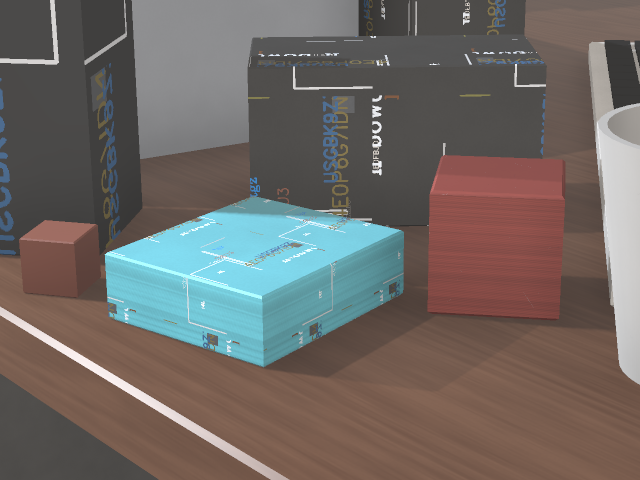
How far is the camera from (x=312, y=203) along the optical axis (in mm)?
632

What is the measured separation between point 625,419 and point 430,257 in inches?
4.21

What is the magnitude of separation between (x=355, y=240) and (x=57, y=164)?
0.438 feet

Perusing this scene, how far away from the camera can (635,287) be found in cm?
46.7

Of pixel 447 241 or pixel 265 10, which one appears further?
pixel 265 10

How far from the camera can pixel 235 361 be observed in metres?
0.502

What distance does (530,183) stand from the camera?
0.532m

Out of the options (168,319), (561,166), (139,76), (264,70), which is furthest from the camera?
(139,76)

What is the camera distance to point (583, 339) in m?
0.517

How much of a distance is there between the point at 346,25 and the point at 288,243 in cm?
27.0

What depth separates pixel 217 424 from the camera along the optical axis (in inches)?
17.97

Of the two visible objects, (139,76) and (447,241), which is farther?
(139,76)

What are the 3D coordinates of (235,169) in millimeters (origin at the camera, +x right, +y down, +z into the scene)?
(-43, -35, 722)

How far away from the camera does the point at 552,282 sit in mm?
528

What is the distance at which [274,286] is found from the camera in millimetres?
496

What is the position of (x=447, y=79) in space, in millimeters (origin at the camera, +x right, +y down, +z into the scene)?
(55, -69, 614)

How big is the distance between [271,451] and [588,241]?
229 millimetres

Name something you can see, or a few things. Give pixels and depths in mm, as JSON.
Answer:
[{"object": "block", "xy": [496, 237], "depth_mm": 526}]
